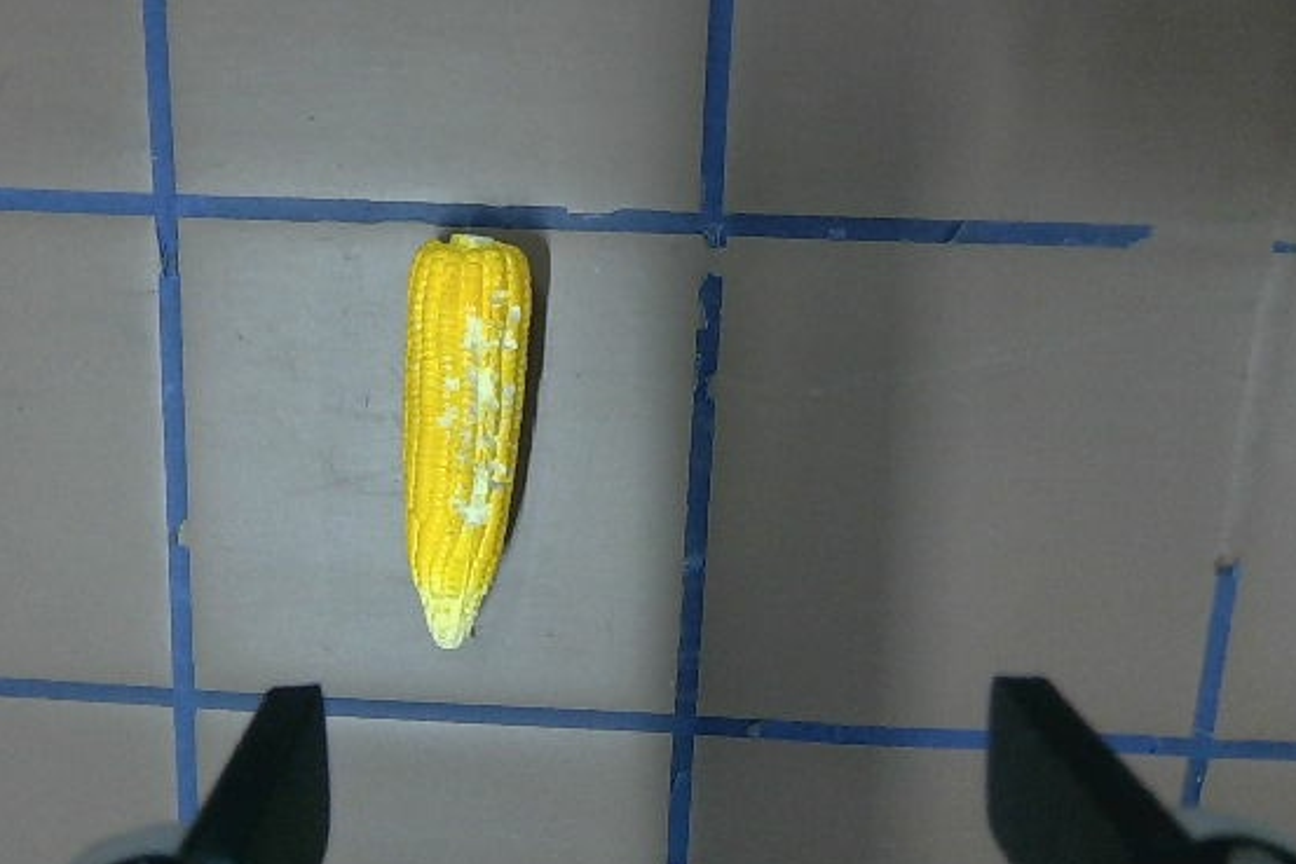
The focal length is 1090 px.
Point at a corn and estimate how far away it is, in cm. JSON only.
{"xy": [472, 279], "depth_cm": 43.3}
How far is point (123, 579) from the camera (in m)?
0.513
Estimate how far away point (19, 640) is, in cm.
52.1
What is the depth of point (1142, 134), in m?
0.453
